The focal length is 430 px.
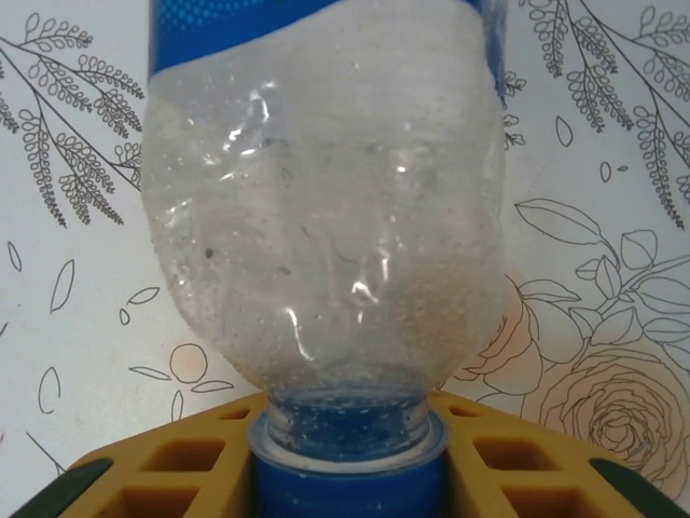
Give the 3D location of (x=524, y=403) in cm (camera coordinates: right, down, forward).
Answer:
(4.0, 3.3, 9.6)

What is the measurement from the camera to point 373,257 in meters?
0.06

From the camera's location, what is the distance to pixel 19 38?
0.10 metres

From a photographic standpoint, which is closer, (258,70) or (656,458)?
(258,70)

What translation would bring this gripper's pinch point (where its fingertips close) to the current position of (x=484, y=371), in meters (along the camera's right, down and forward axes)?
(0.031, -0.008, 0.003)

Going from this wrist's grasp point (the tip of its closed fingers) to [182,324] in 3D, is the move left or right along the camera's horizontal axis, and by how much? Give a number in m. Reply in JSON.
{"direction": "left", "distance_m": 0.038}

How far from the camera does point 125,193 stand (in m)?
0.10

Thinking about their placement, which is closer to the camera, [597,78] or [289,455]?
[289,455]

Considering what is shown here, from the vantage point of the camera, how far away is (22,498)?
0.321 feet

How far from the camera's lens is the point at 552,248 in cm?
9.6

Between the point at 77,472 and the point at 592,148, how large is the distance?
116 mm

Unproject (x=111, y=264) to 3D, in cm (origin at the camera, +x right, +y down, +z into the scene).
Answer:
(-5.5, 0.2, 9.9)

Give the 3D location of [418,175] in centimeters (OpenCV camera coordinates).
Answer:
(1.1, -1.2, 6.4)

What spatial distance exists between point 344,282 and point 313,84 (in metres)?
0.03

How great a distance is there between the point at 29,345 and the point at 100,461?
0.05 metres

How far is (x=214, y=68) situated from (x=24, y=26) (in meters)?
0.07

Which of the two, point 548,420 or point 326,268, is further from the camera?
point 548,420

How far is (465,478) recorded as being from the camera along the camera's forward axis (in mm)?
58

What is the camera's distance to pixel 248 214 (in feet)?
0.21

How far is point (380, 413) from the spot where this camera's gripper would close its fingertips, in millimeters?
32

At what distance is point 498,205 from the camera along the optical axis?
0.309 ft

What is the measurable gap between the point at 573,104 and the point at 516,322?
2.04 inches

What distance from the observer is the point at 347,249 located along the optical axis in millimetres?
62

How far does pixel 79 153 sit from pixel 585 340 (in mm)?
125
